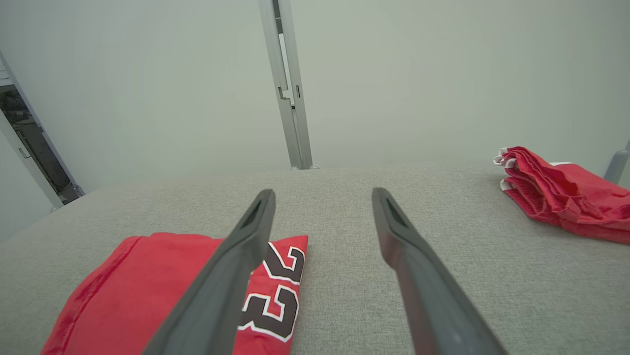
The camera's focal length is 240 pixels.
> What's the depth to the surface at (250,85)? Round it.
Approximately 74 centimeters.
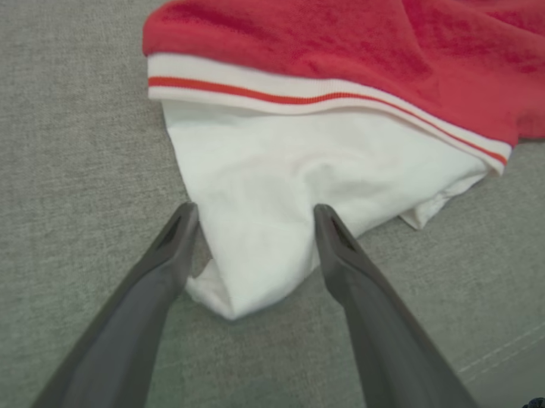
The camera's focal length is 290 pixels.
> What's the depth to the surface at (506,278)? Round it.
Approximately 13 centimeters.
